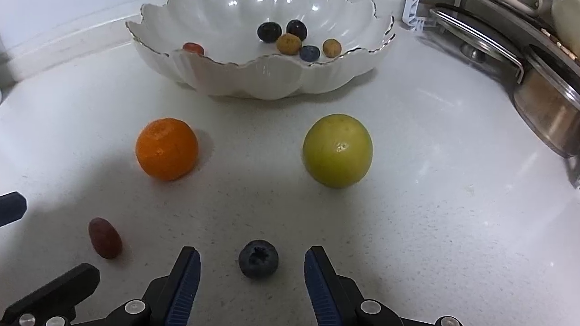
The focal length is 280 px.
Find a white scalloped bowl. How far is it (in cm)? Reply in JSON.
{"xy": [229, 77], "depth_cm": 19.9}
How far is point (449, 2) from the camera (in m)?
0.374
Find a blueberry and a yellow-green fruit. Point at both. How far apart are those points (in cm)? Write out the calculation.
Blueberry: at (259, 259), depth ≈ 14.7 cm
Yellow-green fruit: at (338, 151), depth ≈ 16.7 cm
Offset in the image plane ≈ 7.7 cm
Depth offset = 16.7 − 14.7 = 2.0 cm
Total distance = √(offset in the image plane² + depth offset²) = √(7.7² + 2.0²) = 8.0 cm
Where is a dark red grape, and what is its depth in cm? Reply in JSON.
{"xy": [104, 237], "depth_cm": 15.6}
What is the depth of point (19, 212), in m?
0.133
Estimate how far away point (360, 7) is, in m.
0.288
